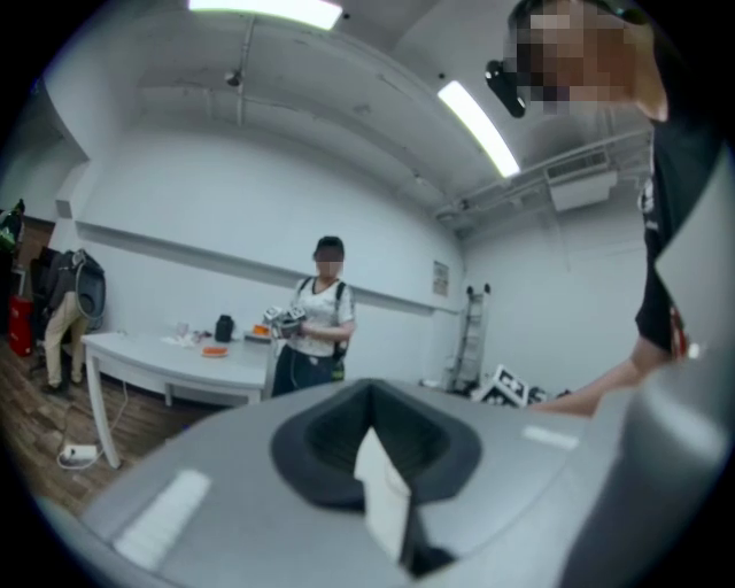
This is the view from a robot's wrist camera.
In terms of distance to the camera, between point (486, 231) and point (303, 196) the larger belongs to point (486, 231).
How much farther point (489, 215) is than point (309, 240) from the camera: 3.2 ft.
Of the two, point (239, 263) and point (446, 211), the farther is point (446, 211).
The distance separating point (486, 231) and point (239, 263) is roughly 12.8 ft.
Point (503, 261) is at a depth of 8.2 ft.
Going straight from point (446, 211) to point (503, 261) covers 4.3 ft.
